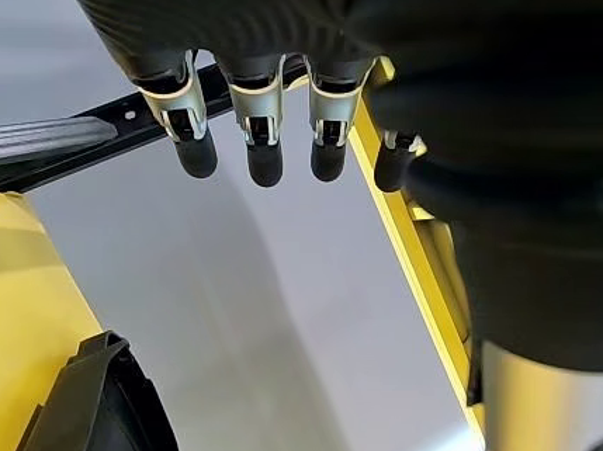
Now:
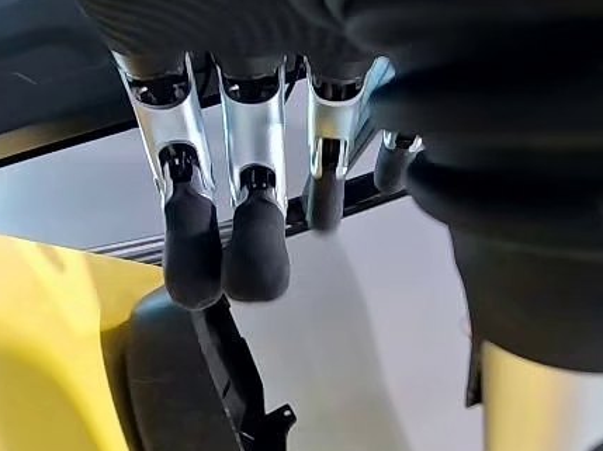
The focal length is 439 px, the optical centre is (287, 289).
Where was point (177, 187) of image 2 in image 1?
moved
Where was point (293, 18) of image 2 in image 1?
on the gripper
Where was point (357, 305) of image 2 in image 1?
[253, 238]
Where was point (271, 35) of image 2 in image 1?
on the gripper
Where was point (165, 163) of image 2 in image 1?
moved
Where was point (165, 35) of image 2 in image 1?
on the gripper
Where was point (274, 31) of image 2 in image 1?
on the gripper
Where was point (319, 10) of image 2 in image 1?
on the gripper
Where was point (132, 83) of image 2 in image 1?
on the gripper
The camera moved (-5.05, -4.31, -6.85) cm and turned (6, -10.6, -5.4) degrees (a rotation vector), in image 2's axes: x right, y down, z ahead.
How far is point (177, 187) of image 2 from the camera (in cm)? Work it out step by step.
Same point in image 1: it moved, so can't triangulate
Estimated depth ≈ 13.4 cm
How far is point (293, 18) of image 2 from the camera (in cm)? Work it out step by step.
Same point in image 1: it moves with the camera, so can't triangulate
Estimated depth ≈ 7.4 cm
